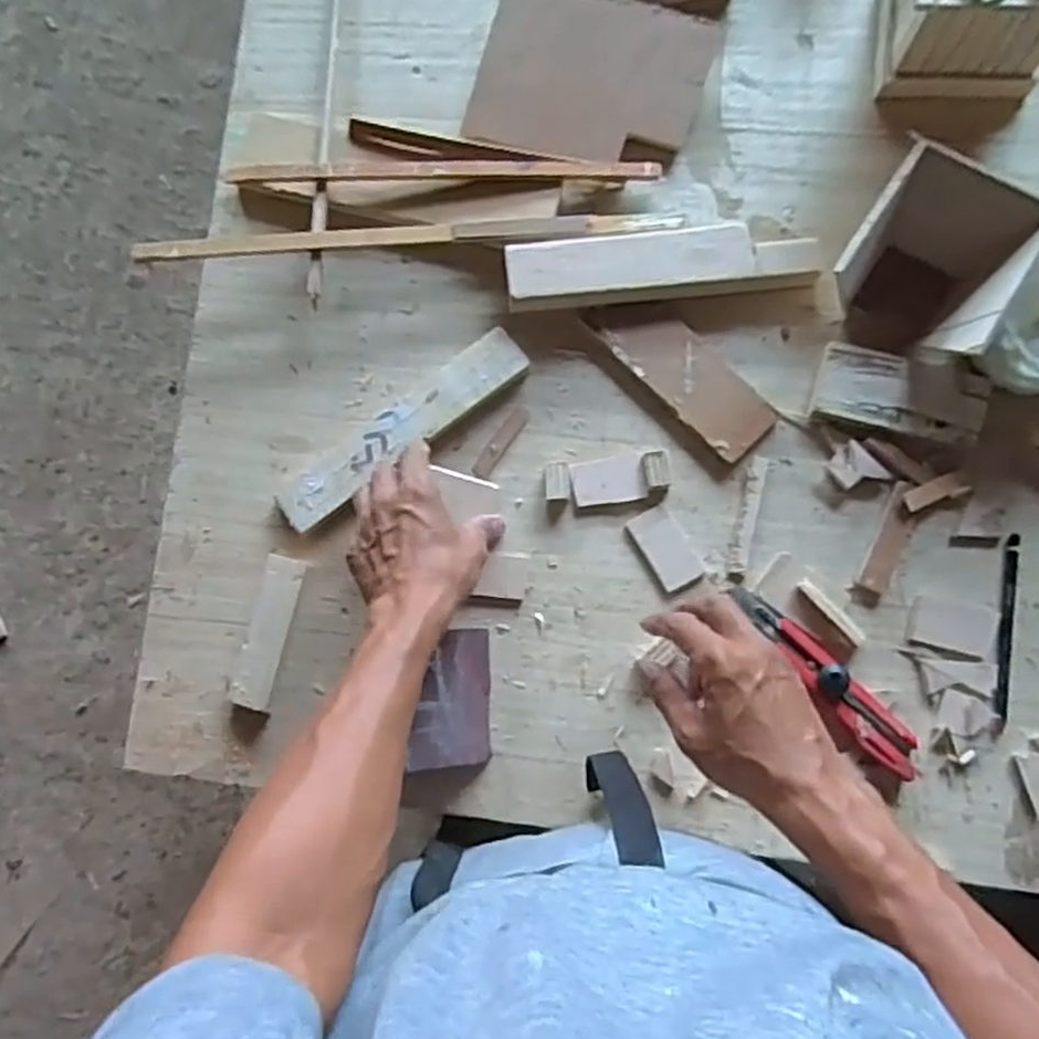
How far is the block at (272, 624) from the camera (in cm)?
60.7
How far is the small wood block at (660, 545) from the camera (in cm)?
59.7
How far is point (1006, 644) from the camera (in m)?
0.565
